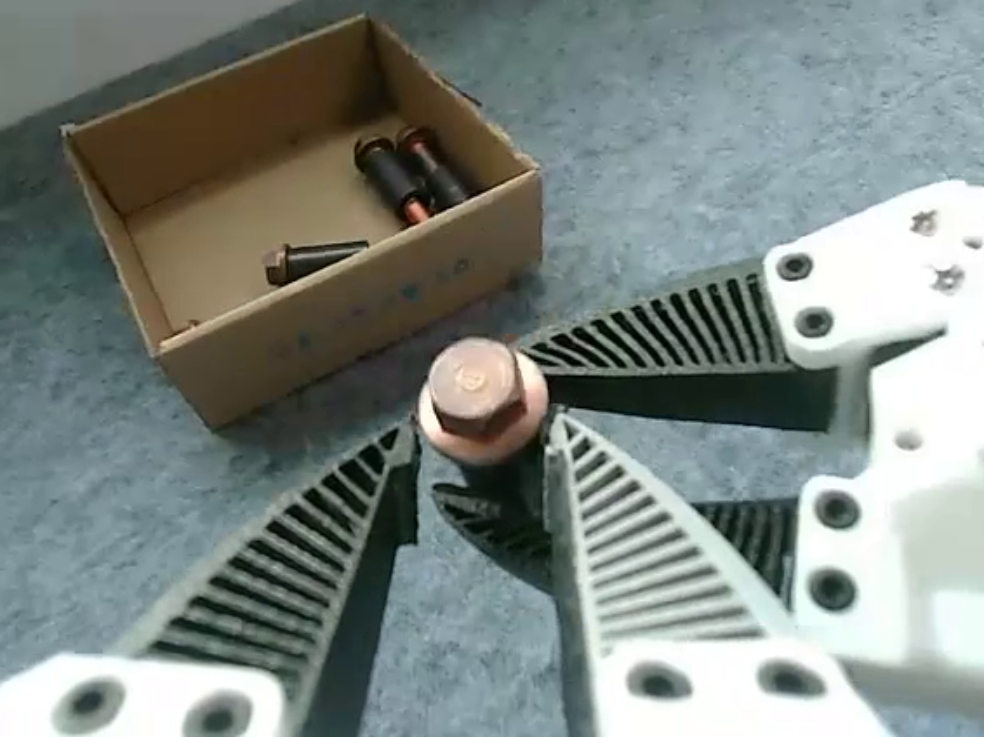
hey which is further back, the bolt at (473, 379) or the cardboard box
the cardboard box
